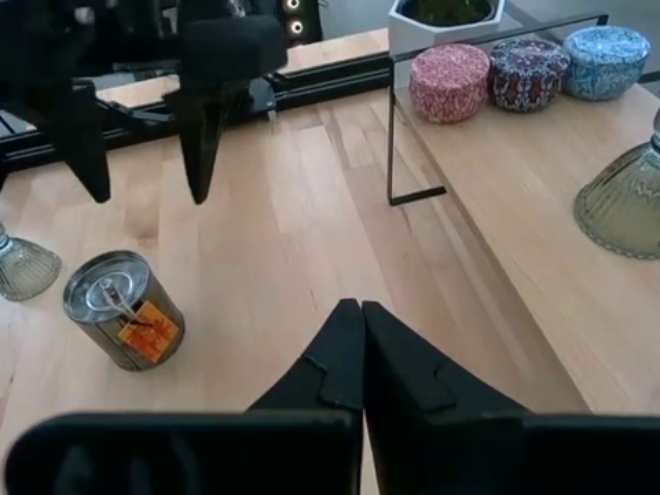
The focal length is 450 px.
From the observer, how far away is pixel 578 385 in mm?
226

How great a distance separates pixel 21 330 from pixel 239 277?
23.7cm

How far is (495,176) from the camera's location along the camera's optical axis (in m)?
0.328

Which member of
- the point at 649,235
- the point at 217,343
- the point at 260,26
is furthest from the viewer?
the point at 217,343

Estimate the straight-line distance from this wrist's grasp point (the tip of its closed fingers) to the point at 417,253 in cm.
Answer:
37.4

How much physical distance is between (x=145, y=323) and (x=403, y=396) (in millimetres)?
343

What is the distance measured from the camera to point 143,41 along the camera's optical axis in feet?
0.744

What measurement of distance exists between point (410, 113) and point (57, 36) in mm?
280

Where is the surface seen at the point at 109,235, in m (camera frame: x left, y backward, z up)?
(0.271, -0.536, 0.014)

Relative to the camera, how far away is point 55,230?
554 mm

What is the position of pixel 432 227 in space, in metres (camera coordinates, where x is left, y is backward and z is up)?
(-0.113, -0.494, 0.022)

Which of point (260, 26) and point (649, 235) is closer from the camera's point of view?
point (260, 26)

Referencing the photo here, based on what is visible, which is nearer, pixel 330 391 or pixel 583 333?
pixel 330 391

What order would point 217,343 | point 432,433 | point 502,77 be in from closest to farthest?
point 432,433, point 502,77, point 217,343

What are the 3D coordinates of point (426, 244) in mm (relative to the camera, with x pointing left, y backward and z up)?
(-104, -480, 4)

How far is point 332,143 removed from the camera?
60.7 cm

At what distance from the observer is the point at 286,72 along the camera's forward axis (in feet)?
2.388

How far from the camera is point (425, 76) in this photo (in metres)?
0.354

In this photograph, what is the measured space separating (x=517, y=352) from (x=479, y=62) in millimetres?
246

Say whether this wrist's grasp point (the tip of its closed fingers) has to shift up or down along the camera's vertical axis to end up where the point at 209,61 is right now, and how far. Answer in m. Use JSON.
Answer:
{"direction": "up", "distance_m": 0.107}

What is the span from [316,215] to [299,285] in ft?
0.330

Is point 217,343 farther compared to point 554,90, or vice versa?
point 217,343

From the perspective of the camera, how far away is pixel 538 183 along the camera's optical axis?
0.319 meters

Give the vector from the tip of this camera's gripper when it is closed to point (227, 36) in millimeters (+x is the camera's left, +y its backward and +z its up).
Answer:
(55, -94, 116)

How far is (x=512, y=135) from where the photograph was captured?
0.355 metres

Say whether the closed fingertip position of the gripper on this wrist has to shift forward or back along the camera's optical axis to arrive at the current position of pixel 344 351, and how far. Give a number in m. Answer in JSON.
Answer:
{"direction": "back", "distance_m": 0.033}

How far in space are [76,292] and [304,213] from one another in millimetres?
255
